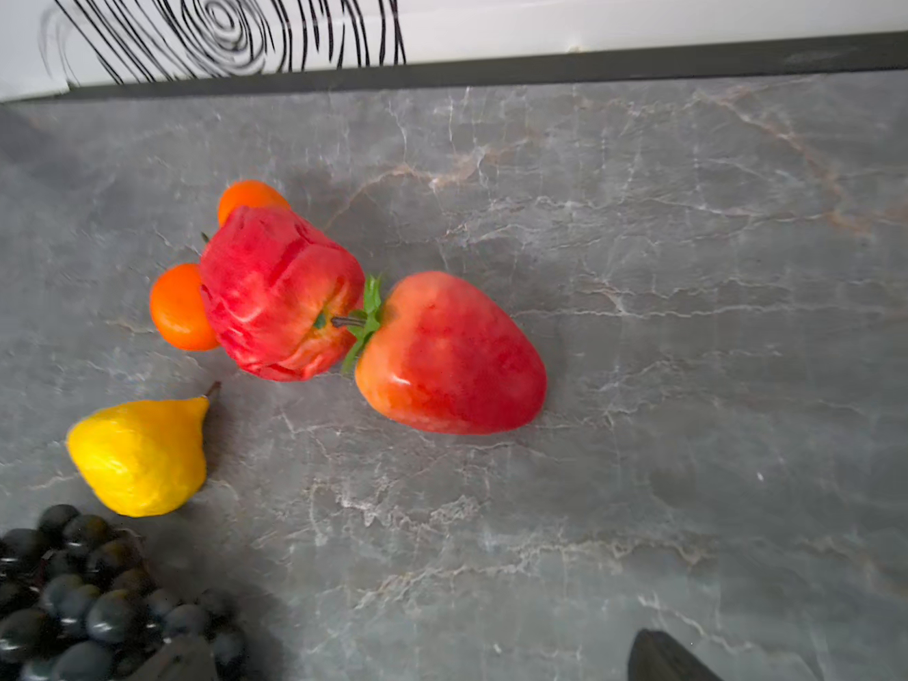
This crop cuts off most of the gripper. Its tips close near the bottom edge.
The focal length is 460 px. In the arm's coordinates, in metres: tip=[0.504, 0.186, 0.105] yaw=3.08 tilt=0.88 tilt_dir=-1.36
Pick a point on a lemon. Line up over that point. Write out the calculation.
Lemon: pixel (135, 446)
Spot straight below the gripper: (494, 626)
Offset right in the image ≈ -0.143 m
Offset up in the image ≈ 0.064 m
Image right, in the arm's axes = (cos(yaw), sin(yaw)) = (cos(3.08), sin(3.08)) = (-0.998, 0.062)
Image up, in the arm's axes = (-sin(yaw), cos(yaw)) = (-0.062, -0.998)
Move = offset right × image right + offset up × image up = -0.143 × (-0.998, 0.062) + 0.064 × (-0.062, -0.998) = (0.139, -0.073) m
New position = tip + move = (0.504, 0.186) + (0.139, -0.073) = (0.643, 0.113) m
Distance to move = √(0.139² + (-0.073)²) = 0.157 m
Already lined up (within 0.02 m)? 0.157 ≥ 0.02, so no
